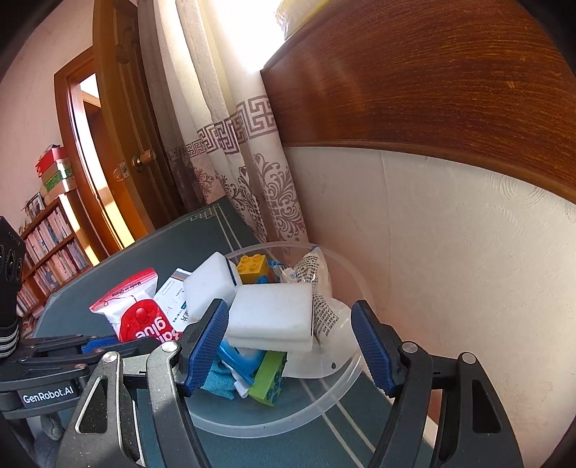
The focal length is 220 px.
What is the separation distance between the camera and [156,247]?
46.5cm

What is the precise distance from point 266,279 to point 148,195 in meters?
0.680

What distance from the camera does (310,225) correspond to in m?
0.320

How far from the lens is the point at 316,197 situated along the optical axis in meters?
0.274

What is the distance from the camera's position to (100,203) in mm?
1107

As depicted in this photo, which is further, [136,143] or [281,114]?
[136,143]

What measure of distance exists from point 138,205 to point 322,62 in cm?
72.9

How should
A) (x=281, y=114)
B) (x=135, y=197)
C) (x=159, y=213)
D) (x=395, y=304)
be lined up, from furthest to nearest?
(x=159, y=213), (x=135, y=197), (x=281, y=114), (x=395, y=304)

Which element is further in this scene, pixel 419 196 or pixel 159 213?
pixel 159 213

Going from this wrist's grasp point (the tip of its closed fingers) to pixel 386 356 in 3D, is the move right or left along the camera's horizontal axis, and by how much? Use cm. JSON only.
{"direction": "right", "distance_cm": 3.6}

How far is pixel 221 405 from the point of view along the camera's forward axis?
15.2cm

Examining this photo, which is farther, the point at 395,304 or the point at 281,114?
the point at 281,114

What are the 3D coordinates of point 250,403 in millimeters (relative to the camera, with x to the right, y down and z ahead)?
(-32, 135, 151)

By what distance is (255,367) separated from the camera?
0.149 m

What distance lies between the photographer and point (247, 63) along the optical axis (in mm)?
198

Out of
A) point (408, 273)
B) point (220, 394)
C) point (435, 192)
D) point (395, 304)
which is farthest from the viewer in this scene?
point (395, 304)

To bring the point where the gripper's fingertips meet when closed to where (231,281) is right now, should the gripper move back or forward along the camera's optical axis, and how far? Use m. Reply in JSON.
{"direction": "forward", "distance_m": 0.047}

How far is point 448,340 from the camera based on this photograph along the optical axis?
139mm

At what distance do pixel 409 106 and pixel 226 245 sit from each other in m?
0.352

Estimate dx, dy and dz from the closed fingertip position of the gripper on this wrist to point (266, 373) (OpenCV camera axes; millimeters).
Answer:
(-17, 61, 17)

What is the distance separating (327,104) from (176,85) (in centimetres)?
67.2

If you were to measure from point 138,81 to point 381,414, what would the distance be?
48.52 inches

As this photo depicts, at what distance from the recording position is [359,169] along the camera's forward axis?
6.89 inches

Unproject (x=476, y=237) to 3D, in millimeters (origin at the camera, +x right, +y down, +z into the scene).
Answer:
(108, -4, 93)

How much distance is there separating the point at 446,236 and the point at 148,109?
112.0 cm

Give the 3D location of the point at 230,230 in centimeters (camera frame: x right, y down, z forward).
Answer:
(-11.2, -2.7, 42.7)

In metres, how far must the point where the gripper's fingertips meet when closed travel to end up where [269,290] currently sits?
0.036
